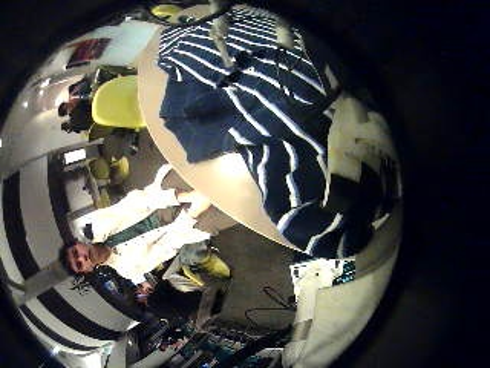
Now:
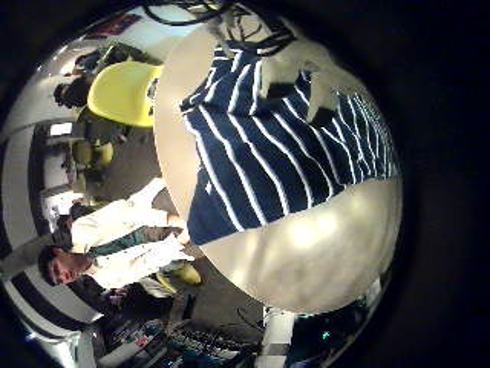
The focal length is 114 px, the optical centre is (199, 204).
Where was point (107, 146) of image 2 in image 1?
[123, 159]
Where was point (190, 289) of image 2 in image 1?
[219, 282]
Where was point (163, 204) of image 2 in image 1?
[172, 185]
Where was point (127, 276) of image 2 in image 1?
[146, 263]
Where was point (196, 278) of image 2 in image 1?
[225, 271]
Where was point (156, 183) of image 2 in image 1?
[164, 169]
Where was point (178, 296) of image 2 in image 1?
[205, 289]
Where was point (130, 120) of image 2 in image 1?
[133, 124]
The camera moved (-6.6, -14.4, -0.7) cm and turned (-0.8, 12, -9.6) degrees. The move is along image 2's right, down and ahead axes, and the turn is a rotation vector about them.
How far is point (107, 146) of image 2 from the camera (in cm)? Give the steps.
Same point in image 1: (123, 159)
Lens distortion: too large to triangulate
Estimated depth: about 181.5 cm
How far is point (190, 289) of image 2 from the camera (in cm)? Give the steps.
Same point in image 1: (219, 282)
Lens distortion: too large to triangulate
Estimated depth: about 139.2 cm
